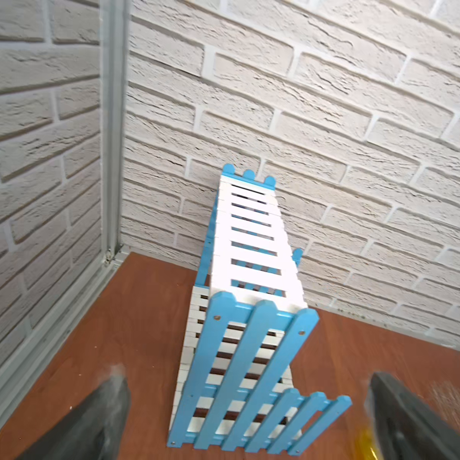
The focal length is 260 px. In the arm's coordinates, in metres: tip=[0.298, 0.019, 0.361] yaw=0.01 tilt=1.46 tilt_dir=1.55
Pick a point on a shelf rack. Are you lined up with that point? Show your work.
Shelf rack: pixel (247, 358)
Where the gripper would land if lowered straight down: below the image
Gap right in the image: about 0.042 m
Gap up in the image: about 0.108 m
Image right, in the arm's axes = (cos(yaw), sin(yaw)) = (cos(0.01), sin(0.01)) = (1.000, 0.010)
Image up, in the arm's axes = (-sin(yaw), cos(yaw)) = (-0.010, 1.000)
Move = gap right * image right + gap up * image up = 0.042 * (1.000, 0.010) + 0.108 * (-0.010, 1.000) = (0.041, 0.108) m
New position = tip + move = (0.298, 0.019) + (0.041, 0.108) = (0.339, 0.127) m
Distance to move = sqrt(0.041^2 + 0.108^2) = 0.116 m
Lined up (within 0.02 m)? 0.116 >= 0.02, so no
